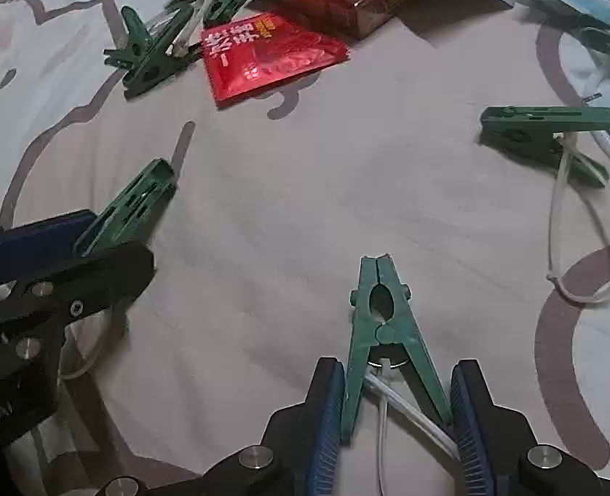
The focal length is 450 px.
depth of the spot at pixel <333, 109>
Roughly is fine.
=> around 18 centimetres
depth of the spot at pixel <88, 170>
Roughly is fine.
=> around 19 centimetres
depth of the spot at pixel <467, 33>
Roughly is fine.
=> around 19 centimetres
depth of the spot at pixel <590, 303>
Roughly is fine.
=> around 12 centimetres
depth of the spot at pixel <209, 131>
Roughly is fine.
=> around 19 centimetres
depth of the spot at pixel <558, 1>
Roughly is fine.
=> around 17 centimetres
